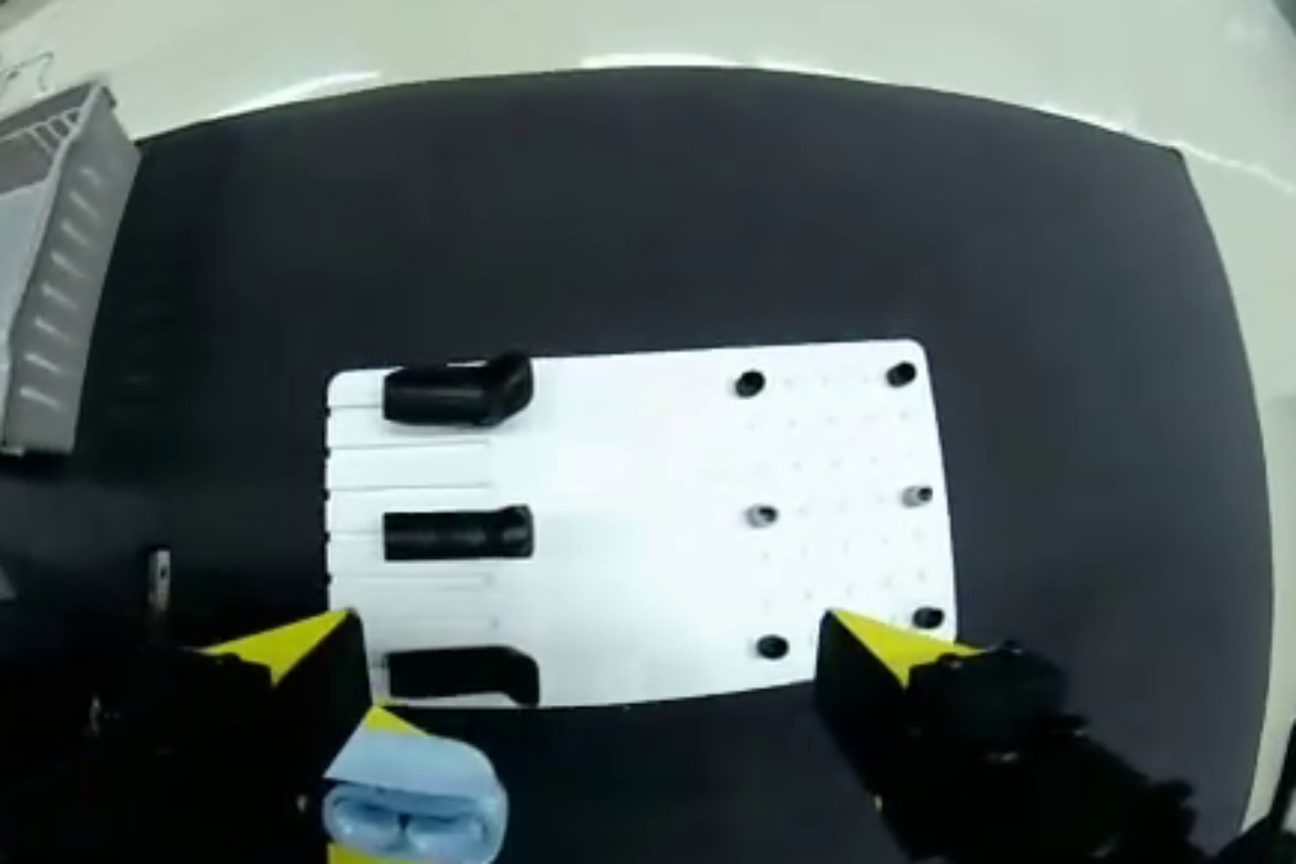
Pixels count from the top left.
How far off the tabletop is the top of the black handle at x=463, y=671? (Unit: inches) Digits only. 1.5
